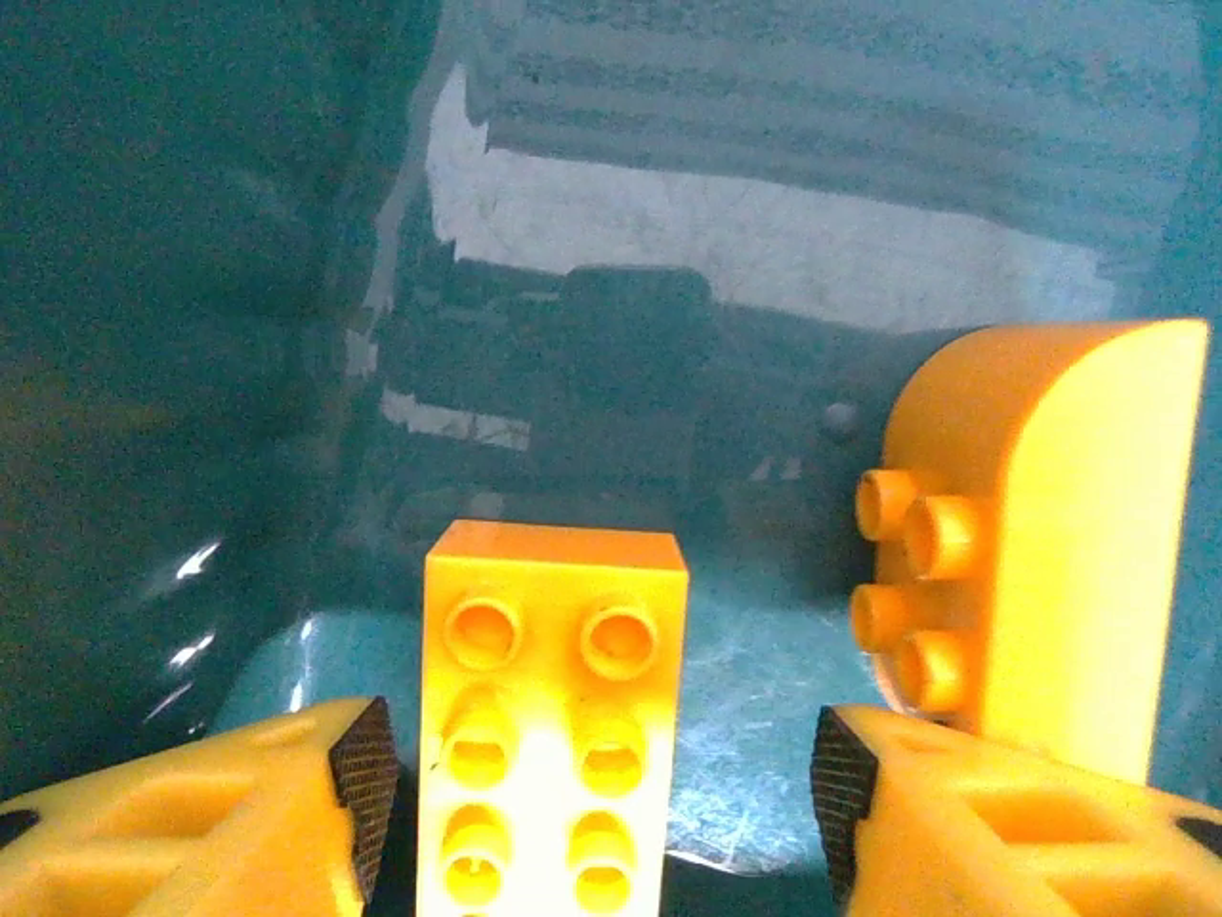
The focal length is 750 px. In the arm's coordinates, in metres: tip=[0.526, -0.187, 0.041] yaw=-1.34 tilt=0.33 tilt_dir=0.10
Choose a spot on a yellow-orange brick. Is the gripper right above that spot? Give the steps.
Yellow-orange brick: pixel (554, 707)
Spot straight below the gripper: (604, 739)
Gap right in the picture ≈ -0.007 m
Gap up in the picture ≈ 0.007 m
Picture right, in the arm's axes = (cos(yaw), sin(yaw)) = (cos(-1.34), sin(-1.34)) = (0.229, -0.973)
Picture up, in the arm's axes = (-sin(yaw), cos(yaw)) = (0.973, 0.229)
Move = gap right × picture right + gap up × picture up = -0.007 × (0.229, -0.973) + 0.007 × (0.973, 0.229) = (0.005, 0.008) m
Goal = tip + move = (0.526, -0.187) + (0.005, 0.008) = (0.531, -0.179) m
Distance to move = √(0.005² + 0.008²) = 0.009 m
Lined up (within 0.02 m)? 0.009 < 0.02, so yes
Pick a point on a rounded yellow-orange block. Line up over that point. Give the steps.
Rounded yellow-orange block: pixel (1041, 554)
Spot straight below the gripper: (604, 739)
Gap right in the picture ≈ 0.043 m
Gap up in the picture ≈ 0.027 m
Picture right, in the arm's axes = (cos(yaw), sin(yaw)) = (cos(-1.34), sin(-1.34)) = (0.229, -0.973)
Picture up, in the arm's axes = (-sin(yaw), cos(yaw)) = (0.973, 0.229)
Move = gap right × picture right + gap up × picture up = 0.043 × (0.229, -0.973) + 0.027 × (0.973, 0.229) = (0.036, -0.036) m
Goal = tip + move = (0.526, -0.187) + (0.036, -0.036) = (0.562, -0.223) m
Distance to move = √(0.036² + (-0.036)²) = 0.051 m
Lined up before moving (within 0.02 m)? 0.051 ≥ 0.02, so no
